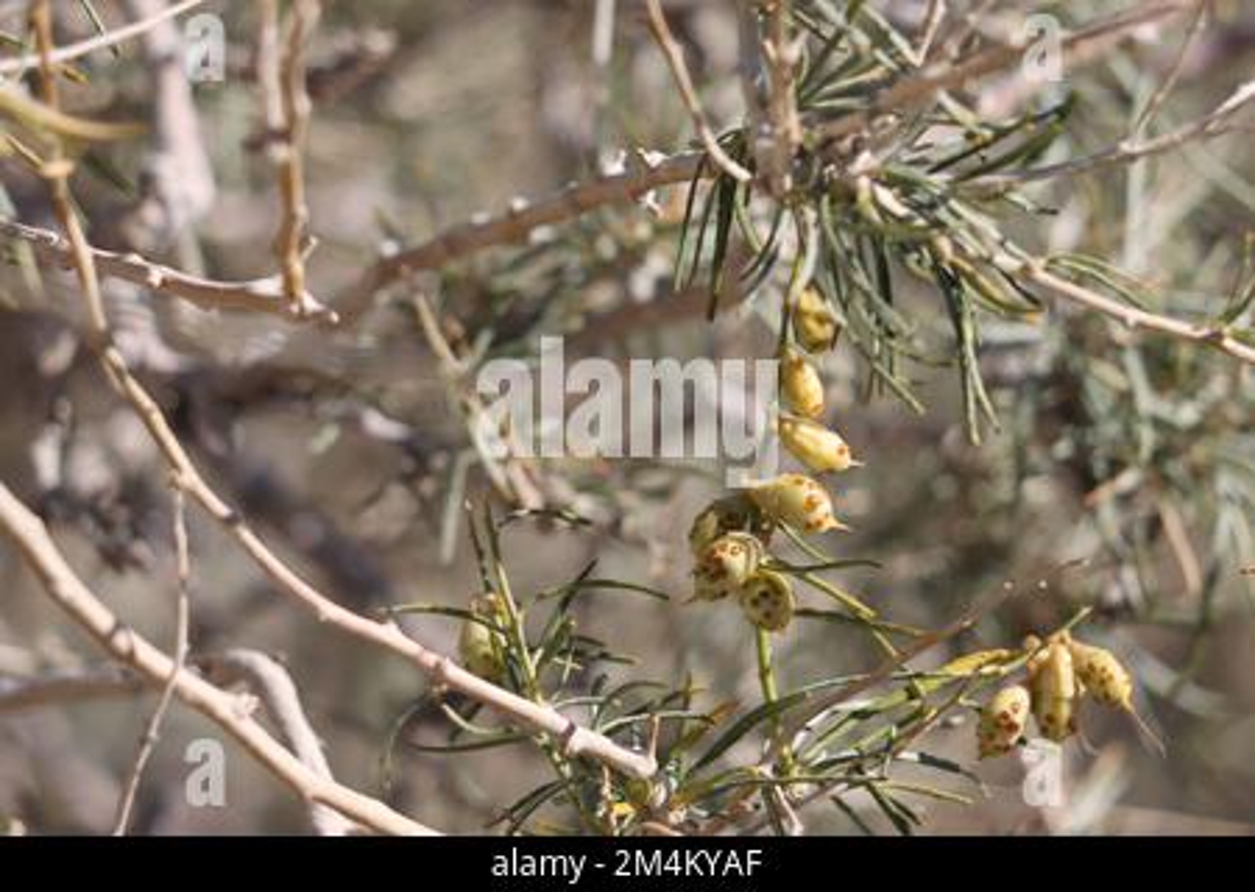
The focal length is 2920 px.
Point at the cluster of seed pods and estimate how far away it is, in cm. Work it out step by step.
Position in the image: (776, 497)
Edges: (746, 617), (826, 302)
Size in the image = sqrt((826 - 746)^2 + (617 - 302)^2) = 325 px
Actual size: about 3.1 cm
Distance = focal length * actual size / size in the image = 2920 * 3.1 / 325 = 27.9 cm
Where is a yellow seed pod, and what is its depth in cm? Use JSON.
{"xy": [1055, 692], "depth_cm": 27.8}
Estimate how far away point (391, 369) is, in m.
0.380
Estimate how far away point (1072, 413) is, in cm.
40.5
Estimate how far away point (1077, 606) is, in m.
0.406
